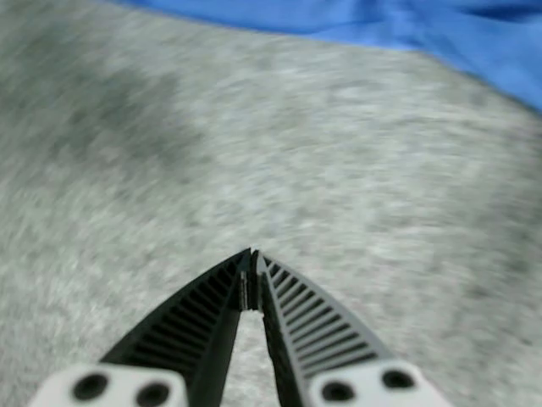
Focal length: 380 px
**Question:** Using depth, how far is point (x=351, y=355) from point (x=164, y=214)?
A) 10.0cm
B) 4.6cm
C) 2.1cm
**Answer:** A) 10.0cm

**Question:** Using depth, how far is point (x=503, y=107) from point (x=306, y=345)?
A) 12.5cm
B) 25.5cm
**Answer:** A) 12.5cm

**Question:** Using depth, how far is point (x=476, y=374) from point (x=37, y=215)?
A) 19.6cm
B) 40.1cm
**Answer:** A) 19.6cm

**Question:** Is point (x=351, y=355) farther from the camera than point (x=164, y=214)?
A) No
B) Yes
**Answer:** A) No

